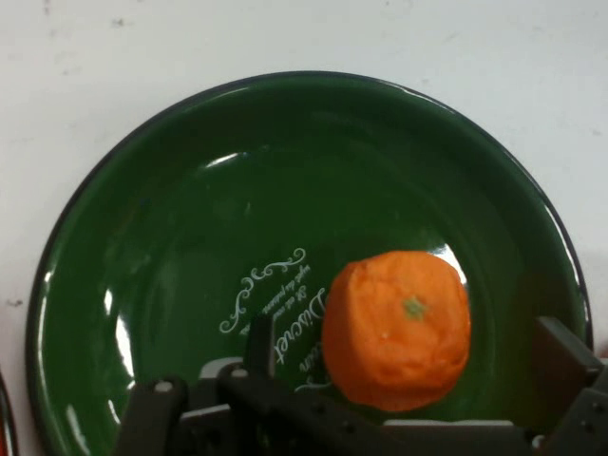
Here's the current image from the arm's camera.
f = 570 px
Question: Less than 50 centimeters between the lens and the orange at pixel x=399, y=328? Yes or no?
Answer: Yes

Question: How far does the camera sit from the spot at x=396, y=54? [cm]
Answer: 30.9 centimeters

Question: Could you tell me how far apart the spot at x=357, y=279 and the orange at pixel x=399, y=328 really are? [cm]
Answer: 2.5 centimeters

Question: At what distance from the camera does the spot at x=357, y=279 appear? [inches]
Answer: 9.0 inches

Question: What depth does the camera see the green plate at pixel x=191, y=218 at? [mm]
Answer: 269 millimeters

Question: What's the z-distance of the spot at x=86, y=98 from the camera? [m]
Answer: 0.302 meters

